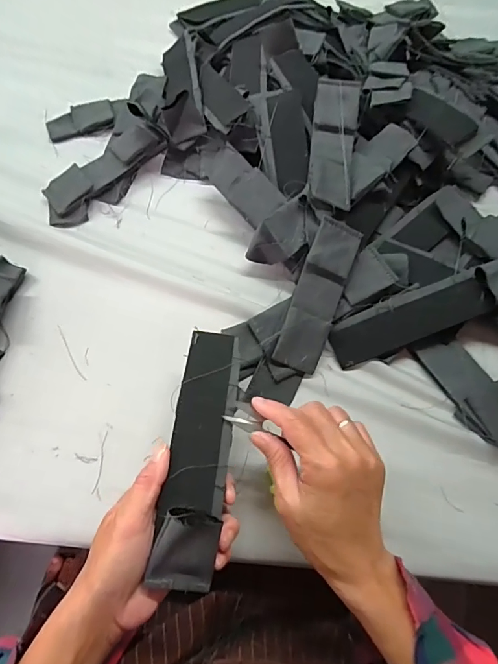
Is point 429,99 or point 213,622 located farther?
point 429,99

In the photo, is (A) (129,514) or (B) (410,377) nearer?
(A) (129,514)

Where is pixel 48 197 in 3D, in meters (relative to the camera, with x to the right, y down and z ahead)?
(-0.237, -0.159, 0.495)

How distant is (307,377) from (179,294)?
16.0 cm

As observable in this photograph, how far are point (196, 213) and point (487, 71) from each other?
418mm

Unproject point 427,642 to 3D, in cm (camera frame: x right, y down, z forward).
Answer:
(11.3, 19.6, 26.4)

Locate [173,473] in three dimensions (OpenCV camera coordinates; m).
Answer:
(-0.056, 0.104, 0.310)

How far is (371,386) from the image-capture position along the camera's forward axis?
408mm

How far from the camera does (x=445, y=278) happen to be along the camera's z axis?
16.41 inches

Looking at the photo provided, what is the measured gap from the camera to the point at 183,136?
50.8 centimetres

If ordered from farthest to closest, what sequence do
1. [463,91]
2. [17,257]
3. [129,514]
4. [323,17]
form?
[323,17] > [463,91] > [17,257] > [129,514]

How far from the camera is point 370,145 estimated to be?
46.7 cm

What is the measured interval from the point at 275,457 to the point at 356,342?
0.526 feet

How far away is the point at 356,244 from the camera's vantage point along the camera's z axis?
0.417 meters

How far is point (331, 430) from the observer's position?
30.0 centimetres

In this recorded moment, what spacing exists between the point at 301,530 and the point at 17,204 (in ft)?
1.541

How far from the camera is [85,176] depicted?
48.8 cm

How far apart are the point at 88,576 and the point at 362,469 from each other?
196 mm

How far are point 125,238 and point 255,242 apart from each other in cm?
15.6

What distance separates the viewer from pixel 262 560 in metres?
0.350

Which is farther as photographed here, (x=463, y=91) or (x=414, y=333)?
(x=463, y=91)

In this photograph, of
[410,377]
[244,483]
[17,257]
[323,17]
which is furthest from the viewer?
[323,17]

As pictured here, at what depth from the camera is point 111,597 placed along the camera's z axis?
276mm
